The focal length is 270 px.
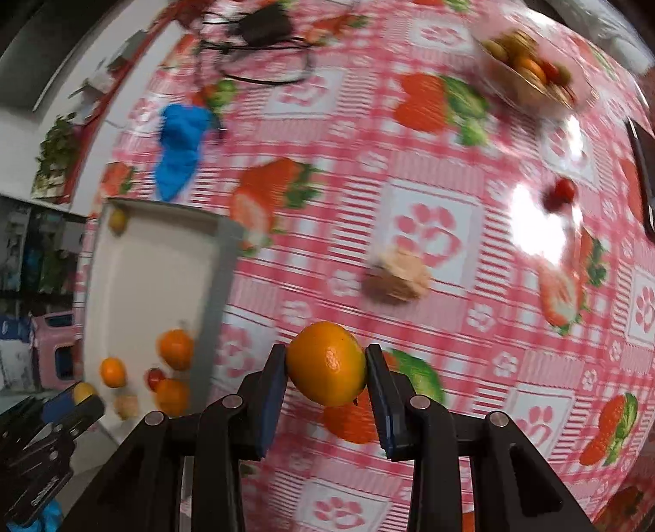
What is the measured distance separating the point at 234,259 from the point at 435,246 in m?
0.148

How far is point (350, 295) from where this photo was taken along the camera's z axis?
179 mm

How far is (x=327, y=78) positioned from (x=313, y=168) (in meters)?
0.104

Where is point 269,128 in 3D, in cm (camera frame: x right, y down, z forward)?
(-5.2, -12.6, 21.6)

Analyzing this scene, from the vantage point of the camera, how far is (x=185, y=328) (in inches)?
8.22

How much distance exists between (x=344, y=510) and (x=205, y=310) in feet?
0.668

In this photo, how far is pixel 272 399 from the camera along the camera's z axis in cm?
8.2

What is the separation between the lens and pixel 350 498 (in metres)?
0.155

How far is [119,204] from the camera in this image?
234 millimetres

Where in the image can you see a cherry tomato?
(560, 193)

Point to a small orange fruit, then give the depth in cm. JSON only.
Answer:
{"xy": [327, 363], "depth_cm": 9.9}

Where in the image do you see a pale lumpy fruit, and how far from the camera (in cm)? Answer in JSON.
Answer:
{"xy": [403, 272], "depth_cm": 14.6}

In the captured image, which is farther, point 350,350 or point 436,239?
point 436,239

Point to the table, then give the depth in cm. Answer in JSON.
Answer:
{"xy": [435, 221], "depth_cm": 17.1}

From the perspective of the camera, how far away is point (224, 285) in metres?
0.191

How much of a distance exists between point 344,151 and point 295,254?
0.089 m

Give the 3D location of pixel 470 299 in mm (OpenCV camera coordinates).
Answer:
(96, 21, 159)

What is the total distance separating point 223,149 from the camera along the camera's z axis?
0.746 ft

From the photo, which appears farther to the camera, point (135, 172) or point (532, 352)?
point (135, 172)

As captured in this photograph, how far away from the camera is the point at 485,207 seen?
16.3cm

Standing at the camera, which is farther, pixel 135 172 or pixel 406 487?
pixel 135 172
